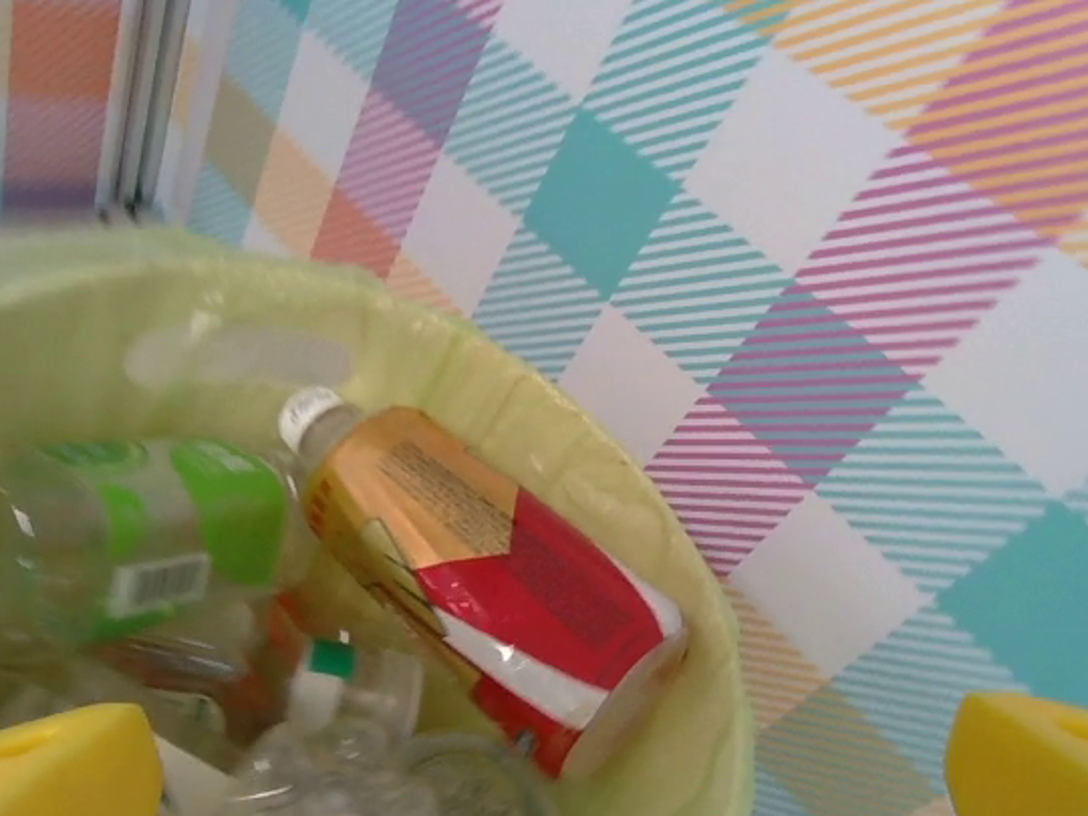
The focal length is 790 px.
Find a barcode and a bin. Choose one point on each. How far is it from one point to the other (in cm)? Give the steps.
Barcode: pixel (164, 581), depth ≈ 25.6 cm
Bin: pixel (19, 347), depth ≈ 23.8 cm
Difference in the image plane ≈ 8.2 cm
Depth difference = 25.6 − 23.8 = 1.8 cm
Straight-line distance = √(difference in the image plane² + depth difference²) = √(8.2² + 1.8²) = 8.4 cm
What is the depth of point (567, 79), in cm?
49.6
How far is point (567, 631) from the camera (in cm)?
24.4
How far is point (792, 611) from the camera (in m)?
0.49
